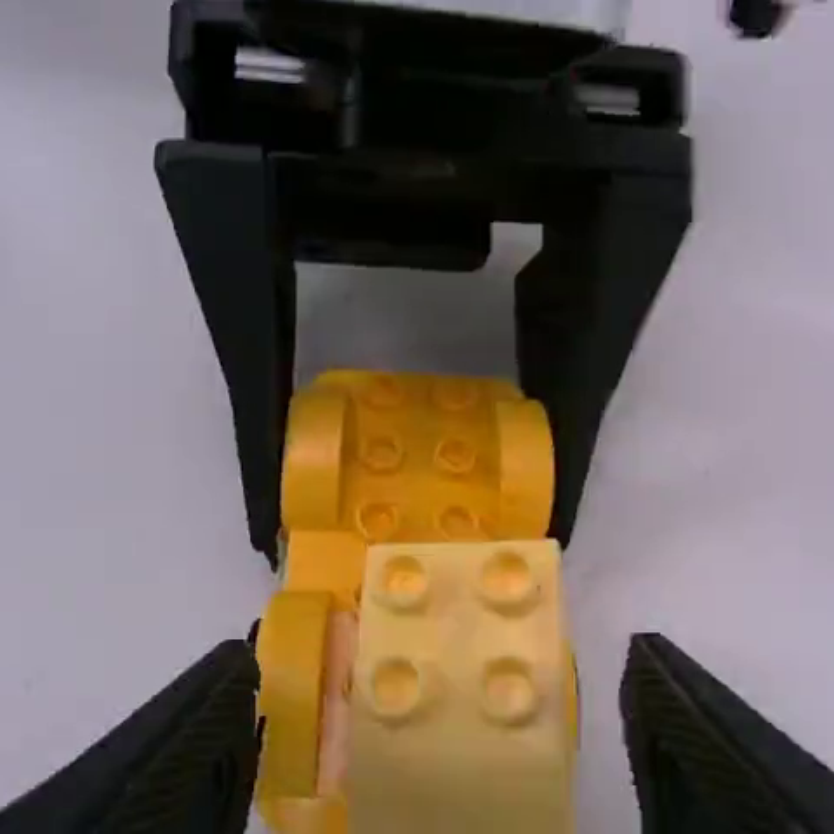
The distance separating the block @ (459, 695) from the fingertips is 11 mm.
